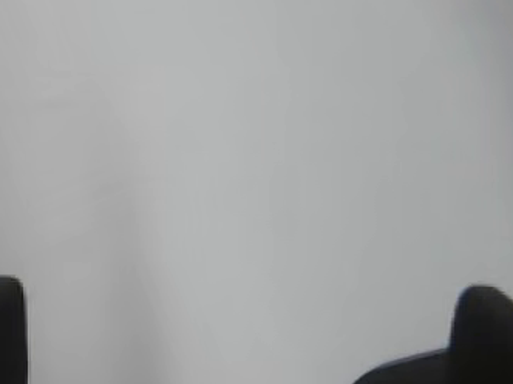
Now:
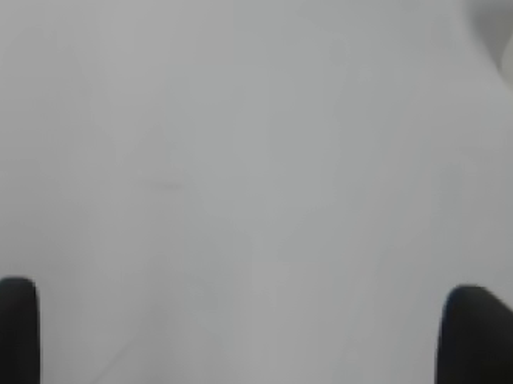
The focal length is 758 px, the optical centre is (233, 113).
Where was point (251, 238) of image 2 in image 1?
[152, 142]
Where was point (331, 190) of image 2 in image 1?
[229, 74]
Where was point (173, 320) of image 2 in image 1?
[85, 246]
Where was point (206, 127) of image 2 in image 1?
[82, 30]
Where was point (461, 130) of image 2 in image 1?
out of view
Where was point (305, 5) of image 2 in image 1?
out of view
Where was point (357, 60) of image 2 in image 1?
out of view
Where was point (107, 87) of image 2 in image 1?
out of view
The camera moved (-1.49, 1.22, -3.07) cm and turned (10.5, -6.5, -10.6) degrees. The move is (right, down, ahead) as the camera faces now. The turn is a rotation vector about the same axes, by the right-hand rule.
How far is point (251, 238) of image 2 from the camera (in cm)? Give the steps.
Match in image 1: (152, 142)
Lens distortion: small
Without the rotation = (152, 142) rotated by (-10.5, 6.5, 10.6) degrees = (220, 275)
Parallax in y = 275 − 238 = 37 px
Pixels from centre = 275 − 113 = 162 px
Depth = (focal length × move down − pixels from centre × move ahead) ÷ parallax = (758 × 1.22 − 162 × (-3.07)) ÷ 37 = (924.76 − (-497.34)) ÷ 37 = 1422.1 ÷ 37 = 38.4 cm
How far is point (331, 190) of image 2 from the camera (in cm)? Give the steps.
Match in image 1: (229, 74)
Lens distortion: small
Without the rotation = (229, 74) rotated by (-10.5, 6.5, 10.6) degrees = (310, 221)
Parallax in y = 221 − 190 = 31 px
Pixels from centre = 221 − 113 = 108 px
Depth = (focal length × move down − pixels from centre × move ahead) ÷ parallax = (758 × 1.22 − 108 × (-3.07)) ÷ 31 = (924.76 − (-331.56)) ÷ 31 = 1256.32 ÷ 31 = 40.5 cm
